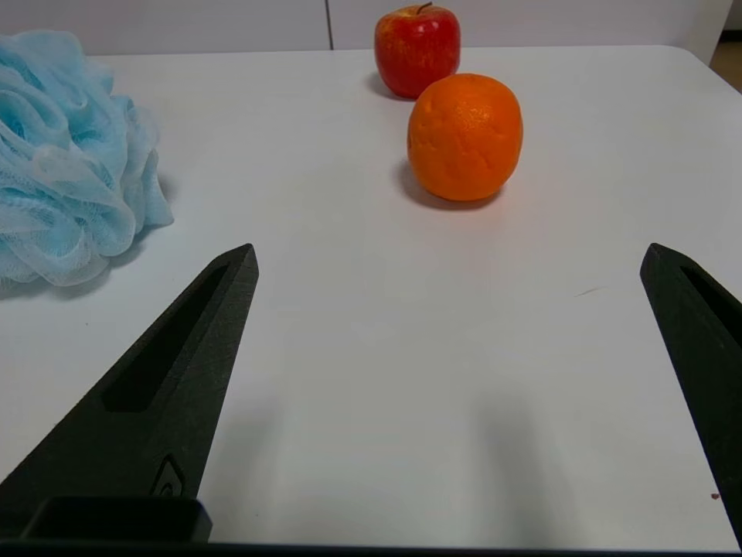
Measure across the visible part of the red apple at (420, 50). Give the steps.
True size ~ 7.7 cm
Endpoints: (374, 59), (460, 44)
Size in the image = sqrt((460 - 374)**2 + (59 - 44)**2) = 87 px
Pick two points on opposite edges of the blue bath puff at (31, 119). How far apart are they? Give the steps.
True size ~ 13.6 cm
Endpoints: (26, 32), (42, 279)
Size in the image = sqrt((42 - 26)**2 + (279 - 32)**2) = 248 px
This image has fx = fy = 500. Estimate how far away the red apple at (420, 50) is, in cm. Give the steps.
Distance = focal length * true size / size in the image = 500 * 7.7 / 87 = 44.3 cm
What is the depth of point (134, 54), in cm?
59.4
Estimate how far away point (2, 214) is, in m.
0.236
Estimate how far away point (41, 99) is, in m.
0.245
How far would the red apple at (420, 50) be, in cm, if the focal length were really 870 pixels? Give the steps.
Distance = focal length * true size / size in the image = 870 * 7.7 / 87 = 77.0 cm
